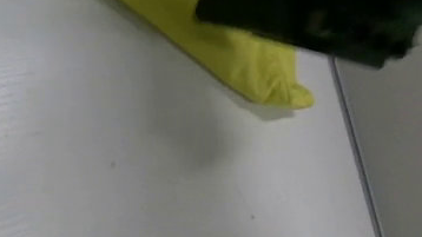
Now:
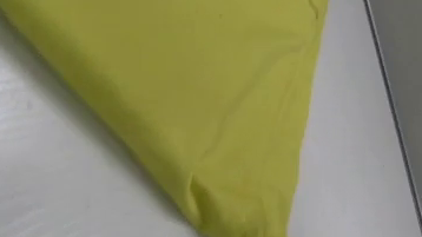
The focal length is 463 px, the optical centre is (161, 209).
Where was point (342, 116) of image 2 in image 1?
[313, 202]
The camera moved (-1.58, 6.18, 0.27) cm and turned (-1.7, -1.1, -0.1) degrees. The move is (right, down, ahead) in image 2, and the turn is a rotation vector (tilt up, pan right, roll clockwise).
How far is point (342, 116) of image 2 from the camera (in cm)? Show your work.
In image 1: (313, 202)
Lens distortion: small
Corrected for the turn = (313, 202) rotated by (1.7, 1.1, 0.1) degrees = (323, 188)
Parallax in y = 188 - 116 = 72 px
Pixels from centre = 188 - 209 = -21 px
Depth = (focal length × move down - pixels from centre × move ahead) / parallax = (463 × 6.18 - (-21) × 0.27) / 72 = (2861.34 - (-5.67)) / 72 = 2867.01 / 72 = 39.8 cm
